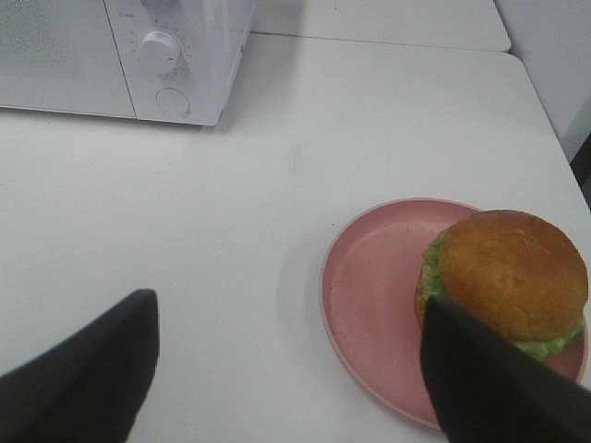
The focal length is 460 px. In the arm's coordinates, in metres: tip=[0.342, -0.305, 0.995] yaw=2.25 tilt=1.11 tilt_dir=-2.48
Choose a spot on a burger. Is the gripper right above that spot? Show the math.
Burger: at (508, 278)
Going straight down, the gripper lands: below the picture
Error right in the picture ~ 0.146 m
Error up in the picture ~ 0.108 m
Picture right, in the arm's axes = (cos(yaw), sin(yaw)) = (cos(2.25), sin(2.25)) = (-0.628, 0.778)
Picture up, in the arm's axes = (-sin(yaw), cos(yaw)) = (-0.778, -0.628)
Move = error right * picture right + error up * picture up = 0.146 * (-0.628, 0.778) + 0.108 * (-0.778, -0.628) = (-0.176, 0.046) m
New position = tip + move = (0.342, -0.305) + (-0.176, 0.046) = (0.166, -0.259) m
Distance to move = sqrt((-0.176)**2 + 0.046**2) = 0.182 m
Lined up (within 0.02 m)? 0.182 >= 0.02, so no
